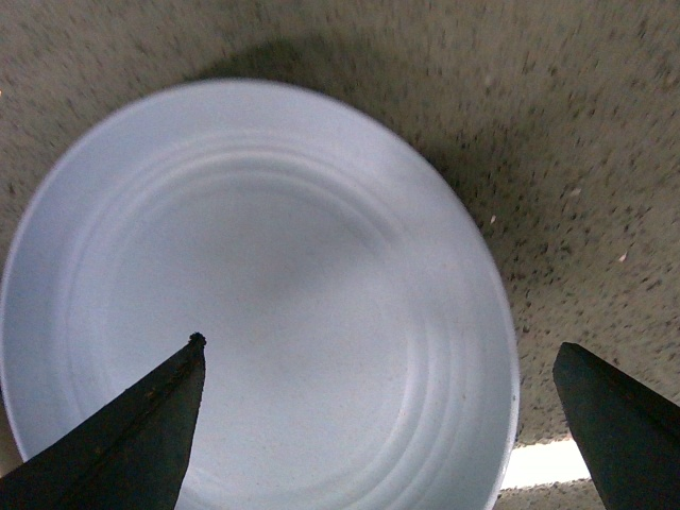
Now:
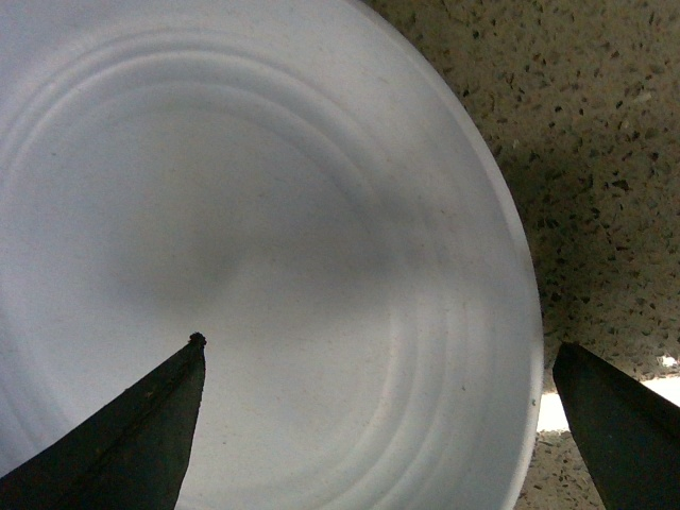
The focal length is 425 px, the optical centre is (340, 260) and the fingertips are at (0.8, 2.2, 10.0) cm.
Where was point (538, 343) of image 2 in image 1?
[514, 351]
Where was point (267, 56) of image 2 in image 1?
[303, 152]
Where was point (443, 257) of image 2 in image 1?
[445, 296]
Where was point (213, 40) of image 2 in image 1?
[270, 144]
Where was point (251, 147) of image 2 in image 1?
[296, 216]
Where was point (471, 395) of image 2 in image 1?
[470, 401]
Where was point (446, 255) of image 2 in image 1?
[447, 294]
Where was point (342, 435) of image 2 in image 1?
[371, 440]
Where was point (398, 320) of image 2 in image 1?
[413, 346]
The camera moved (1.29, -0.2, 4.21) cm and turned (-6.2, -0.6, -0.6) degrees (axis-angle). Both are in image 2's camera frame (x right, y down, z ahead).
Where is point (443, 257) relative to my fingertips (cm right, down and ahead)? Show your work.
In image 1: (445, 296)
Lens distortion: small
With the camera's turn undone = (445, 296) rotated by (6.2, 0.6, 0.6) degrees = (449, 251)
Parallax in x = 449 - 443 = 6 px, too small to triangulate
Depth ~ 11.3 cm
Right of the camera = (x - centre x) * depth / focal length = (443 - 340) * 11.3 / 425 = 2.7 cm
Down from the camera = (y - centre y) * depth / focal length = (257 - 260) * 11.3 / 425 = -0.1 cm
From the fingertips = (right, down, depth) - fingertips = (2.7, -0.1, 11.3) - (0.8, 2.2, 10.0) = (1.9, -2.3, 1.3) cm
Between the fingers? no
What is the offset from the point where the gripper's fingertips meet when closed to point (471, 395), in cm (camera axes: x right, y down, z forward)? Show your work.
In image 1: (470, 401)
Lens distortion: small
With the camera's turn undone = (470, 401) rotated by (6.2, 0.6, 0.6) degrees = (470, 353)
Parallax in y = 353 - 395 = -42 px
Pixels from centre = 353 - 260 = 93 px
Depth = (focal length * move down - pixels from centre * move ahead) / parallax = (425 * (-0.2) - 93 * 4.21) / (-42) = (-85 - 391.53) / (-42) = -476.53 / (-42) = 11.3 cm
Right of the camera = (x - centre x) * depth / focal length = (471 - 340) * 11.3 / 425 = 3.5 cm
Down from the camera = (y - centre y) * depth / focal length = (395 - 260) * 11.3 / 425 = 3.6 cm
From the fingertips = (right, down, depth) - fingertips = (3.5, 3.6, 11.3) - (0.8, 2.2, 10.0) = (2.7, 1.4, 1.3) cm
Between the fingers? no
